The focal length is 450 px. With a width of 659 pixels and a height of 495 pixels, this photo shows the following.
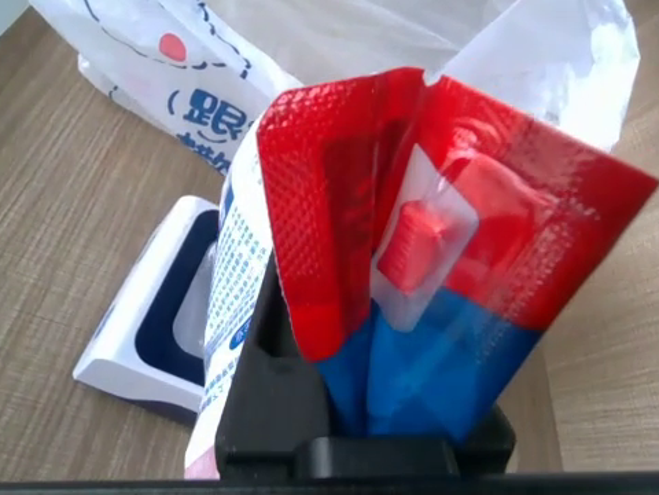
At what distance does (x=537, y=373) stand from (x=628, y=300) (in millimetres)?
87

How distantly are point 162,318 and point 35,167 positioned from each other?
10.5cm

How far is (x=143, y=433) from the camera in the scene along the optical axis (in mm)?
194

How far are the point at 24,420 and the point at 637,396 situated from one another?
36.5 centimetres

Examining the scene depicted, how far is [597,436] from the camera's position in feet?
1.080

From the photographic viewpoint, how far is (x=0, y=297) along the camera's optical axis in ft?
0.596

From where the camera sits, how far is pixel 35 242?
0.199 m

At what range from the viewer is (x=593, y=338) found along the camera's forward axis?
0.362 m

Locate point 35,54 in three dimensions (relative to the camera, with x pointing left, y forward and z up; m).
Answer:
(0.168, 0.240, 0.110)

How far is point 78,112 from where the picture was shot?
0.242 m

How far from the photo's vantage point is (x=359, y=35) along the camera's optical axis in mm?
358

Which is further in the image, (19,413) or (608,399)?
(608,399)

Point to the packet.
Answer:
(402, 261)

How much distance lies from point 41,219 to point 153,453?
12.3cm

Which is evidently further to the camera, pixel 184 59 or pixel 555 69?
pixel 555 69

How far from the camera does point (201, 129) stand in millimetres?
252

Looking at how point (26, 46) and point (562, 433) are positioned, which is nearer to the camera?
point (26, 46)

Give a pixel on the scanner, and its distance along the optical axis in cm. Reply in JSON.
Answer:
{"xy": [148, 343], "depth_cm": 19.0}

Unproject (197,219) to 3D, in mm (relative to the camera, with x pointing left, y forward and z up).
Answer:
(69, 229, 15)
